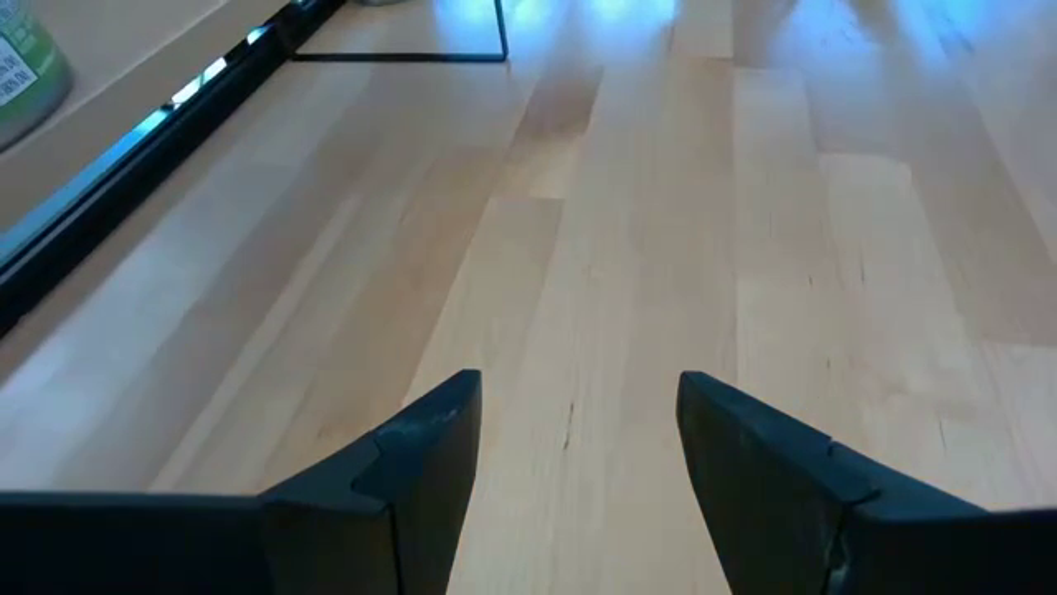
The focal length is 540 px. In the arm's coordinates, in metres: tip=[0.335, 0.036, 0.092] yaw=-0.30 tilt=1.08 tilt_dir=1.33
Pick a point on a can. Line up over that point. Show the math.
Can: at (35, 66)
Going straight down, the gripper lands at: (597, 554)
Gap right in the picture ≈ -0.125 m
Gap up in the picture ≈ 0.070 m
Picture right, in the arm's axes = (cos(yaw), sin(yaw)) = (cos(-0.30), sin(-0.30)) = (0.955, -0.296)
Picture up, in the arm's axes = (-sin(yaw), cos(yaw)) = (0.296, 0.955)
Move = gap right * picture right + gap up * picture up = -0.125 * (0.955, -0.296) + 0.070 * (0.296, 0.955) = (-0.099, 0.104) m
Target = tip + move = (0.335, 0.036) + (-0.099, 0.104) = (0.236, 0.140) m
Length of the move = sqrt((-0.099)^2 + 0.104^2) = 0.144 m
Already lined up (within 0.02 m)? 0.144 >= 0.02, so no
